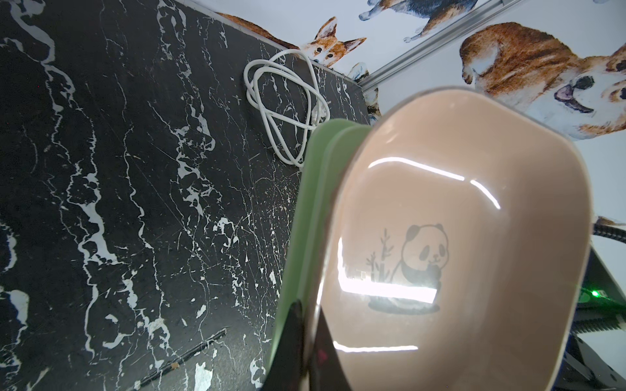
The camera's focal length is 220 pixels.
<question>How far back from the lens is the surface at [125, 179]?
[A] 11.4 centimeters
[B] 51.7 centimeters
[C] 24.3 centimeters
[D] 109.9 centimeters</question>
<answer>C</answer>
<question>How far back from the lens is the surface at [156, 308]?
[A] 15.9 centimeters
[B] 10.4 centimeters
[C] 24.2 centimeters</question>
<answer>C</answer>
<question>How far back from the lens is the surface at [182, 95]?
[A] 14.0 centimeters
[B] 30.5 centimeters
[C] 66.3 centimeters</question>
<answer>B</answer>
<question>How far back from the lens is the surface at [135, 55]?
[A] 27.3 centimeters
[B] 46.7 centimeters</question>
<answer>A</answer>
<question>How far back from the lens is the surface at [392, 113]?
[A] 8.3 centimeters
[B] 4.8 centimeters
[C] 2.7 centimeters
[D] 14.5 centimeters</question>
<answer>A</answer>
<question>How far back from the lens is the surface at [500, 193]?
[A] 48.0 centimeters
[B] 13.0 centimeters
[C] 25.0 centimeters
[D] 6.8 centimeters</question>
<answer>B</answer>
